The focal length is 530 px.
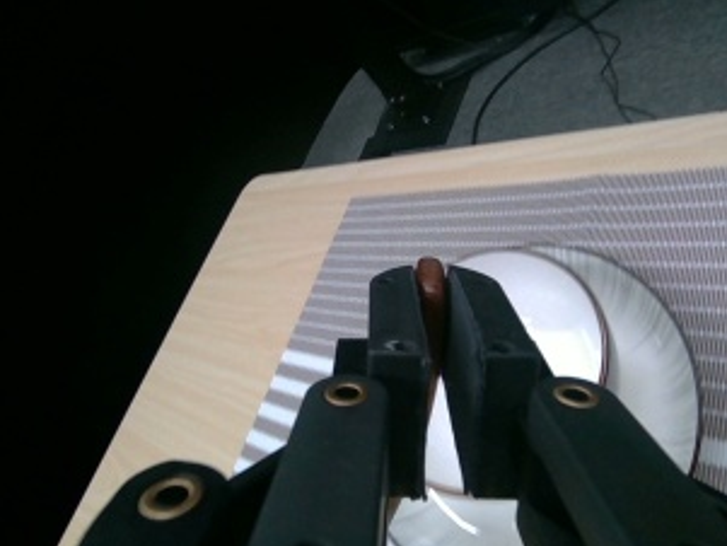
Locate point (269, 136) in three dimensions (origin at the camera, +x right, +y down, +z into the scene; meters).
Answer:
(-0.234, -0.341, 1.313)

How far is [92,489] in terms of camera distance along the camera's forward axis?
51.4 centimetres

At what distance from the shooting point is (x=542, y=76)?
4.467 ft

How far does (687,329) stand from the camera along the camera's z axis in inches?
10.11

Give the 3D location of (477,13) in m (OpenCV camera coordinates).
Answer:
(0.320, -0.733, 1.464)

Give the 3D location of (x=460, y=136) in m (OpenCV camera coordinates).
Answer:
(0.267, -0.377, 1.440)

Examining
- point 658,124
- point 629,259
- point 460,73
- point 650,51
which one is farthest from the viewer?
point 460,73

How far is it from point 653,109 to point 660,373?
1068 mm

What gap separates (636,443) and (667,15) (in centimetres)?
147.1

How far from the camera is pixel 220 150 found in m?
1.192

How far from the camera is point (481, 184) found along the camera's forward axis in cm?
39.2

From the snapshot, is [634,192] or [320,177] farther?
[320,177]

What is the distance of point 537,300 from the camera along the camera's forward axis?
239 mm

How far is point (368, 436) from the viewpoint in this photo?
62 mm

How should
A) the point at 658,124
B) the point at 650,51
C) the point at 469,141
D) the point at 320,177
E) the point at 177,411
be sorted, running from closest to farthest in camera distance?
the point at 658,124 → the point at 177,411 → the point at 320,177 → the point at 650,51 → the point at 469,141

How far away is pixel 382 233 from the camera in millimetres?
435

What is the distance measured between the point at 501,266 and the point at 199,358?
35.0cm

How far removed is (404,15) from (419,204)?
130.0 centimetres

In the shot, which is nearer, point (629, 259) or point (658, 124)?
point (629, 259)

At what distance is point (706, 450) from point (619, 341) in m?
0.061

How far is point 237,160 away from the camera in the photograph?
4.038 feet

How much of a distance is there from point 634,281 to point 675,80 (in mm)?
1092

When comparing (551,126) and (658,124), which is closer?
(658,124)
